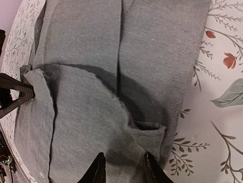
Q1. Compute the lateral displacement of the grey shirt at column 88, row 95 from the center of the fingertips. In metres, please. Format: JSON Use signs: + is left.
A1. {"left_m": 0.033}

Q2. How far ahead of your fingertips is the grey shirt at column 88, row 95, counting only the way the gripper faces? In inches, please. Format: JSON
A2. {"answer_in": 1.6}

